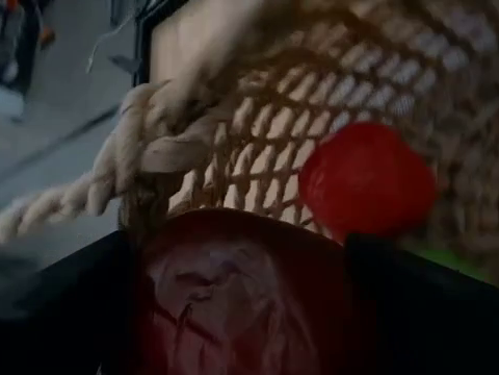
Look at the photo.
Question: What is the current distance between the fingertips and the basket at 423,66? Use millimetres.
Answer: I'd put it at 215 mm.

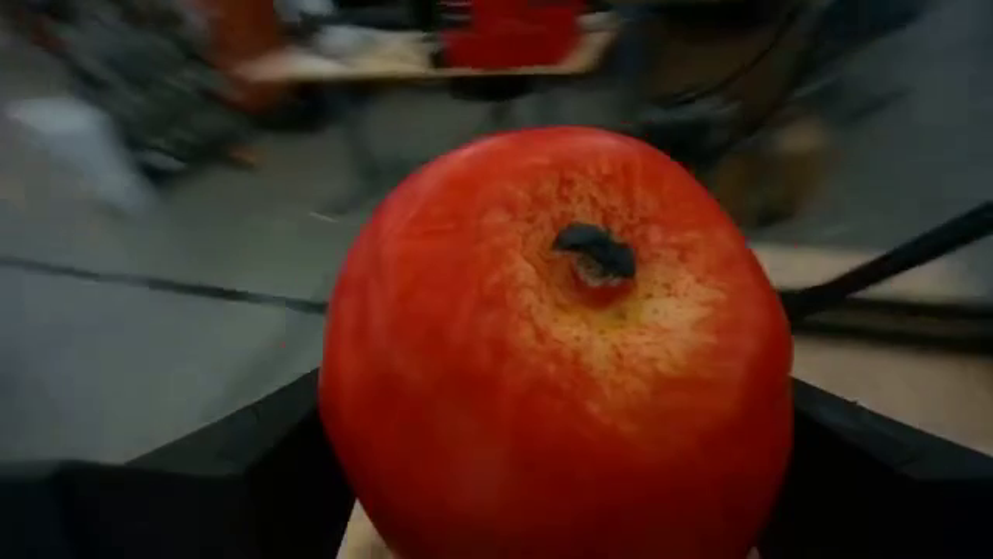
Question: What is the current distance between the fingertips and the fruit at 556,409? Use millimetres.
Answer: I'd put it at 46 mm.

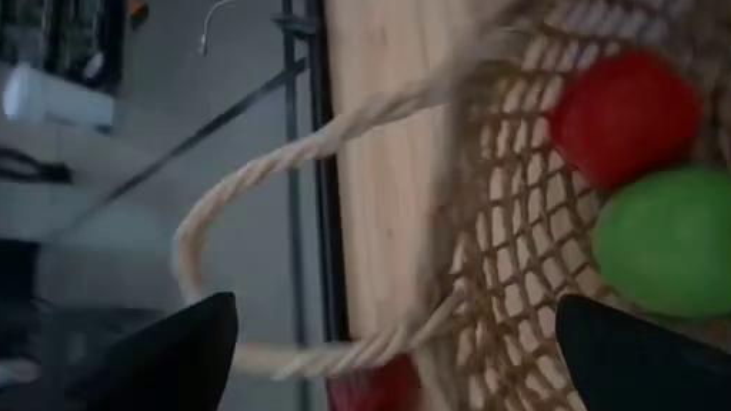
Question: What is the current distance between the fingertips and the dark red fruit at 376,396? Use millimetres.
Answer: I'd put it at 292 mm.

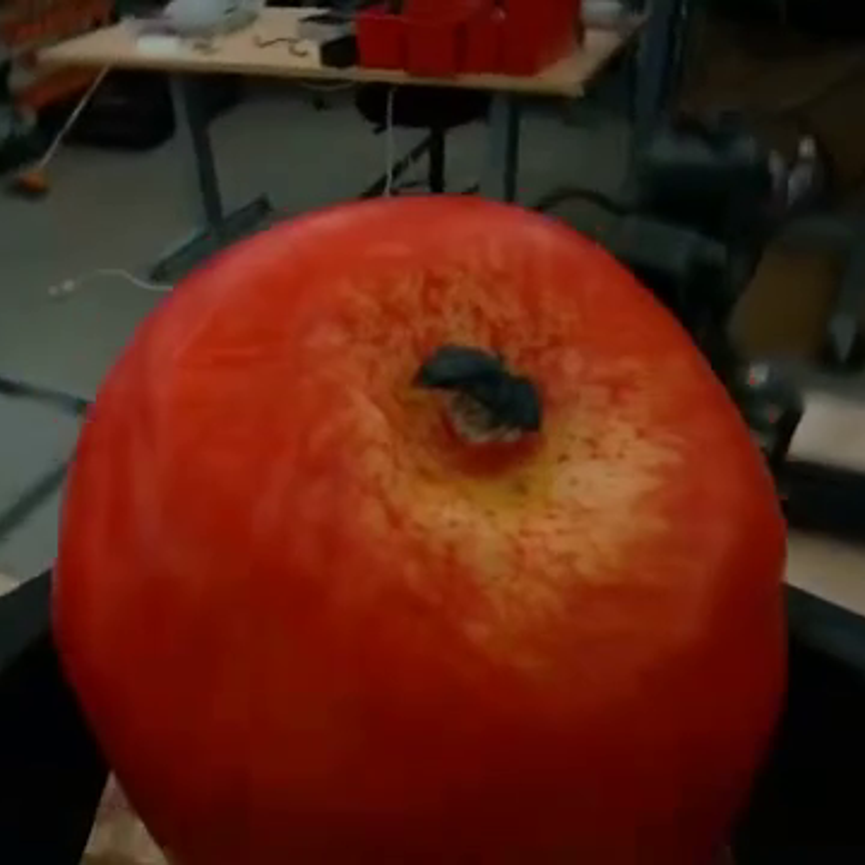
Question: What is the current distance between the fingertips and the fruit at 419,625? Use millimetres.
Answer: I'd put it at 50 mm.

